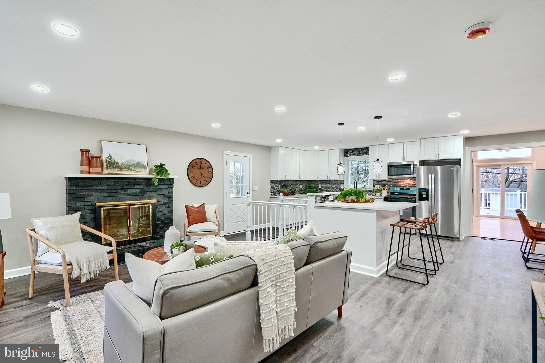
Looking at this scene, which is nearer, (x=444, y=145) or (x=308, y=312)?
(x=308, y=312)

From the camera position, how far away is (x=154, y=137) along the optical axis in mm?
4969

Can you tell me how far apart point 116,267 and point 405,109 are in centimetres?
449

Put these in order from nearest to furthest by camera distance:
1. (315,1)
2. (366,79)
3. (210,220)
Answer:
1. (315,1)
2. (366,79)
3. (210,220)

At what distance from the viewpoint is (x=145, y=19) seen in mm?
1640

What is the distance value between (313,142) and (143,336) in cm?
606

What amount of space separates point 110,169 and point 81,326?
9.05 ft

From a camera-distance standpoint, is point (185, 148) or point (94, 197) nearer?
point (94, 197)

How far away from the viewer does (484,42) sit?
188 cm

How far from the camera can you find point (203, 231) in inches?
182

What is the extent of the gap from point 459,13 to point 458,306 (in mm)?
2734

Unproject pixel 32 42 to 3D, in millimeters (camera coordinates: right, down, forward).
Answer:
(-1830, -1058, 1905)

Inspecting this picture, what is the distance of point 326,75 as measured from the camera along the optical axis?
2.48 m

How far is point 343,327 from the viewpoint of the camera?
2277mm

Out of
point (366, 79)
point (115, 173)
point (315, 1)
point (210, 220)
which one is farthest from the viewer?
point (210, 220)

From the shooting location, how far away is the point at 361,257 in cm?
367

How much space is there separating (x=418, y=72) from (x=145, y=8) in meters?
2.34

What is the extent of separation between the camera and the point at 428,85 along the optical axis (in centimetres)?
271

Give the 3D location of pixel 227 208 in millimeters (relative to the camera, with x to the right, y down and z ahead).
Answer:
(-1130, 674, 6258)

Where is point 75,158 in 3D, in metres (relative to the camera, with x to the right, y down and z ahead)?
(-3.18, -0.38, 4.03)

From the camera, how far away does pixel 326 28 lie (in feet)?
5.71

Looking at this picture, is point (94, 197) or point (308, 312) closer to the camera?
point (308, 312)

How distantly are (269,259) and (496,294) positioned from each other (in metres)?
3.04
